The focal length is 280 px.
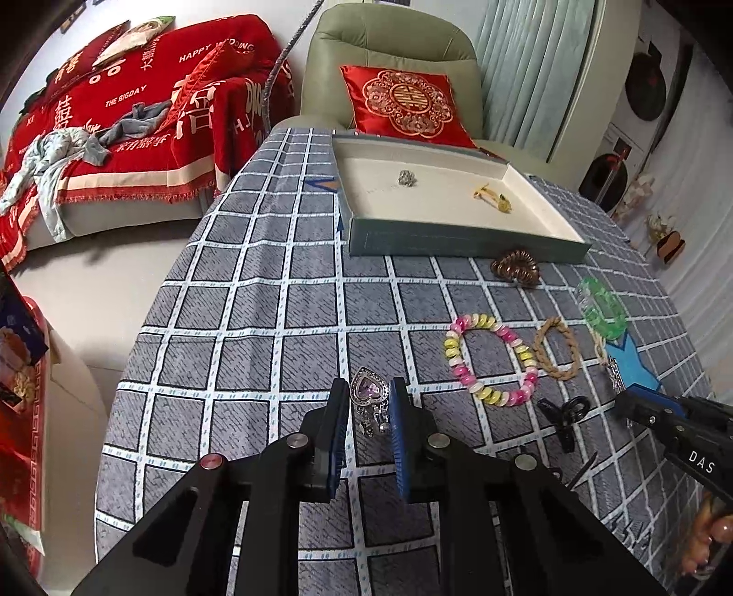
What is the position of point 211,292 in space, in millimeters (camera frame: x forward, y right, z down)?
(178, -112, -15)

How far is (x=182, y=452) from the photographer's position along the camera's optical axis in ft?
0.366

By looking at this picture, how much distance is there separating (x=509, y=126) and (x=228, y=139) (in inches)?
44.13

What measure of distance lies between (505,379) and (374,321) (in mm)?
95

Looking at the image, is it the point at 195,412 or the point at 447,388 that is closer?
the point at 195,412

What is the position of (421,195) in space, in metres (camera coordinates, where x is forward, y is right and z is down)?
(0.292, 0.058, -0.130)

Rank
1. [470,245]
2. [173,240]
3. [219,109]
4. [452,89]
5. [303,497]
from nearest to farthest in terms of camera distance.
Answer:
[303,497]
[470,245]
[219,109]
[452,89]
[173,240]

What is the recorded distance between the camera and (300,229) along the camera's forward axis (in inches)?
9.19

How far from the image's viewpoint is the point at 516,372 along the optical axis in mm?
172

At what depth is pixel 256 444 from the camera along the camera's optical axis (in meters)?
0.125

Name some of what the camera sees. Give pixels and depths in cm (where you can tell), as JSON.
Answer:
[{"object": "pink-yellow bead bracelet", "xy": [458, 367]}, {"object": "purple stone", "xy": [369, 390], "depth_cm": 13.5}, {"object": "open tray", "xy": [463, 243], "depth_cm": 22.4}]

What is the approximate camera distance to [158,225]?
3.296ft

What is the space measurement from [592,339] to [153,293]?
115.8 centimetres

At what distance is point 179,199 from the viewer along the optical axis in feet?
2.242

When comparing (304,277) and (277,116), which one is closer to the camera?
(304,277)

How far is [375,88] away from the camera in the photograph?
70.7 centimetres

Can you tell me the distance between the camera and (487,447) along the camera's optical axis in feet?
0.452

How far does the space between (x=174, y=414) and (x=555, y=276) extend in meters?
0.347
